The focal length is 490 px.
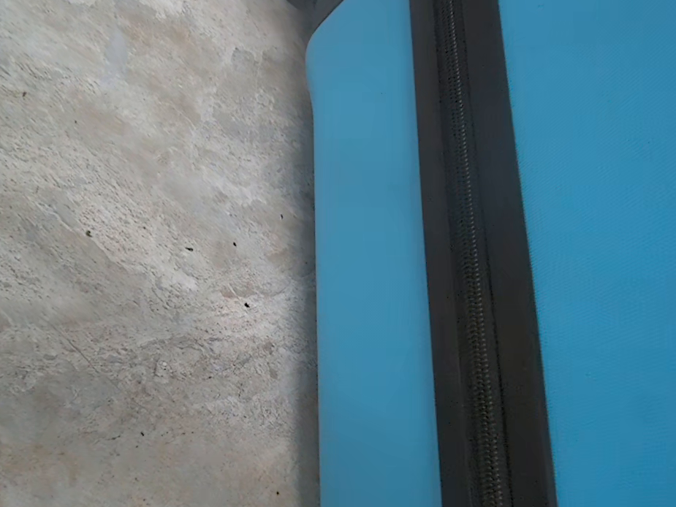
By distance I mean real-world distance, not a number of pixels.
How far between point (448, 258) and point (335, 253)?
0.076 metres

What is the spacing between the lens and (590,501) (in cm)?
13.8

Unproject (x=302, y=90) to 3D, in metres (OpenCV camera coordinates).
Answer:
(-0.026, -0.097, 0.346)

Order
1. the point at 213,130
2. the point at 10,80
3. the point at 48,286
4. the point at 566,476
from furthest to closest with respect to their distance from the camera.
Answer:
the point at 213,130, the point at 10,80, the point at 48,286, the point at 566,476

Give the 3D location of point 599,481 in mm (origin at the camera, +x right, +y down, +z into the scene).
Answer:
(74, 61, 138)

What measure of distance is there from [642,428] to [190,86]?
252 millimetres

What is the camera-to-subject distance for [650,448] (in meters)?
0.133

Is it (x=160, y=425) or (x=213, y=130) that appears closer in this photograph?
(x=160, y=425)

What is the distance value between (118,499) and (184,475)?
0.098 feet

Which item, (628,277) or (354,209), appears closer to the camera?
(628,277)

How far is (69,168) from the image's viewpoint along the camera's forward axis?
0.213 metres

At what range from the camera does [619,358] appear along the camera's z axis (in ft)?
0.470

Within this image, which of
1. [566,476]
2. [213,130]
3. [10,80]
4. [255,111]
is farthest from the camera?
[255,111]

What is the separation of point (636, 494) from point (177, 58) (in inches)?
10.76

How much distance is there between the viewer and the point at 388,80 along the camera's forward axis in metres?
0.252

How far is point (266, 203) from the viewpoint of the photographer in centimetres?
28.8

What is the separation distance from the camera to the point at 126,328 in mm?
204

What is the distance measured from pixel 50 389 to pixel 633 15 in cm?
23.0

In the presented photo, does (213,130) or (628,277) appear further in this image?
(213,130)

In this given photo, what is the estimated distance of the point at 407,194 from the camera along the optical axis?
22.3 cm

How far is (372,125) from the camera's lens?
255 mm

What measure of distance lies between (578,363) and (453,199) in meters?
0.073

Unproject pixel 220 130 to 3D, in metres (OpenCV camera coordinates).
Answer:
(-0.067, -0.062, 0.282)
